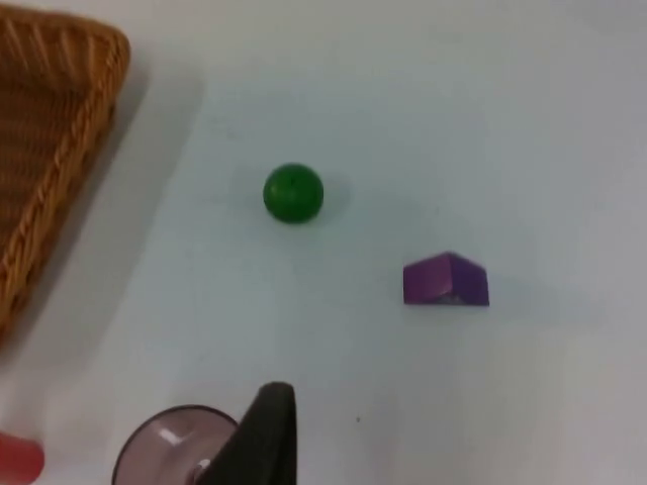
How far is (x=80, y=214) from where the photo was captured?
0.472 metres

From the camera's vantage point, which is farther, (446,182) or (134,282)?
(446,182)

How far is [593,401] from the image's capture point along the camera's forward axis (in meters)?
0.404

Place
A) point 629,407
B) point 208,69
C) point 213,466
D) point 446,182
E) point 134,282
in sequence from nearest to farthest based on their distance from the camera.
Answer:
1. point 213,466
2. point 629,407
3. point 134,282
4. point 446,182
5. point 208,69

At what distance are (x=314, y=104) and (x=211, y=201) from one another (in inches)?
4.85

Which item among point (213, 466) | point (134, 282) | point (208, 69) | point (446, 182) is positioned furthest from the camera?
point (208, 69)

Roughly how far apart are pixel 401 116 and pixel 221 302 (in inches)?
8.46

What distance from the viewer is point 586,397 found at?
40.5 centimetres

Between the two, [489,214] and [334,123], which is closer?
[489,214]

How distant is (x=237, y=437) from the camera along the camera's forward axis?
0.095m

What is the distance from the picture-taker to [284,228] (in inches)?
18.28

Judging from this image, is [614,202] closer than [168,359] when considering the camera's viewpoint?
No

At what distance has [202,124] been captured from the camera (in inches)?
20.03

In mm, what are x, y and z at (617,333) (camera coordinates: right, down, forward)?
(201, 50, 424)

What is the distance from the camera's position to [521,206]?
470 mm

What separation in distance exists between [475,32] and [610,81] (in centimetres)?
12.1

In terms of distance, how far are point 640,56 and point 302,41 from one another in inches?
11.49

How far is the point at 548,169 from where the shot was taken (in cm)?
48.5

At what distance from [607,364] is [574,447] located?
0.204ft

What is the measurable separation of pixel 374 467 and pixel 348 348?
79 millimetres

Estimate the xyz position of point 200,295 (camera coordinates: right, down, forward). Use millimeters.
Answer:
(-87, 25, 441)

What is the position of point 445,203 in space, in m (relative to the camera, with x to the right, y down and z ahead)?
(0.094, -0.043, 0.472)

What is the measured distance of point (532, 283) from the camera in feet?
1.449
